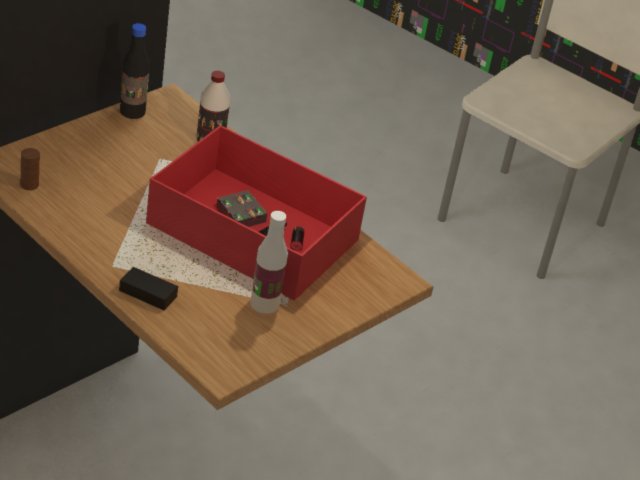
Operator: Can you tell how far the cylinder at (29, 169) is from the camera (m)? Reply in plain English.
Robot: 3.39 meters or so.
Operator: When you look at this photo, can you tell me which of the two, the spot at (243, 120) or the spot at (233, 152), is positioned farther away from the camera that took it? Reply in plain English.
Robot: The more distant is the spot at (243, 120).
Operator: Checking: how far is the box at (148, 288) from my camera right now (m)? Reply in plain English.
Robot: Around 3.18 meters.
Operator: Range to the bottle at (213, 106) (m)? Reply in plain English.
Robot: Estimated at 3.54 meters.
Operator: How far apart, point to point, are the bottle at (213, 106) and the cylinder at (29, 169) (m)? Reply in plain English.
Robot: Close to 0.44 meters.
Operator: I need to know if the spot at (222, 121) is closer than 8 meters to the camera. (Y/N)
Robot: Y.
